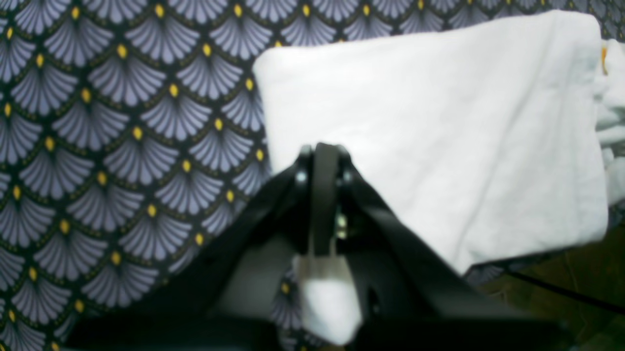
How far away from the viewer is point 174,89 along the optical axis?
13.8cm

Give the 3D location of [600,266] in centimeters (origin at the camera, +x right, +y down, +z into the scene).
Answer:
(145.0, 45.2, 132.8)

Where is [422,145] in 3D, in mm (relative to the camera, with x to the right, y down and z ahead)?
(58, -18, 147)

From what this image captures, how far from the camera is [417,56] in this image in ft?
0.494

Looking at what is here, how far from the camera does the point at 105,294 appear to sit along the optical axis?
13.0 cm

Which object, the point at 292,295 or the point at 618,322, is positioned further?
the point at 618,322

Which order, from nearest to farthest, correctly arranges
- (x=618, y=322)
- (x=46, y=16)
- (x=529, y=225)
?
1. (x=46, y=16)
2. (x=529, y=225)
3. (x=618, y=322)

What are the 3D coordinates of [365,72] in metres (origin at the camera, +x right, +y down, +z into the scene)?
(0.026, -0.057, 0.143)

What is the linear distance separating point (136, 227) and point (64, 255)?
0.034m

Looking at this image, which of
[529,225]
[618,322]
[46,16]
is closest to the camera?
[46,16]

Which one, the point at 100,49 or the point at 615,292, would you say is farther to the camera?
the point at 615,292

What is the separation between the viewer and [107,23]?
5.06 inches

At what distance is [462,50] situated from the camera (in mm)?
160

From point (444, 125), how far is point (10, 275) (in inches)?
9.20

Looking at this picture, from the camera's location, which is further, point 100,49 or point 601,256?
point 601,256

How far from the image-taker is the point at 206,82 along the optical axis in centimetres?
14.2

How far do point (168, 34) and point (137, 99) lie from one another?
38 mm

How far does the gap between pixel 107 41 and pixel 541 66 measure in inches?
10.19

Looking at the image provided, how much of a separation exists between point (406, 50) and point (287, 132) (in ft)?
0.271

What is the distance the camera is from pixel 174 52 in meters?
0.137

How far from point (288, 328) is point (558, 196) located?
20.0 cm

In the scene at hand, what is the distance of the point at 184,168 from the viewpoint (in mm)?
139

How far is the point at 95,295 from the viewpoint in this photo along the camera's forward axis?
12.9 centimetres
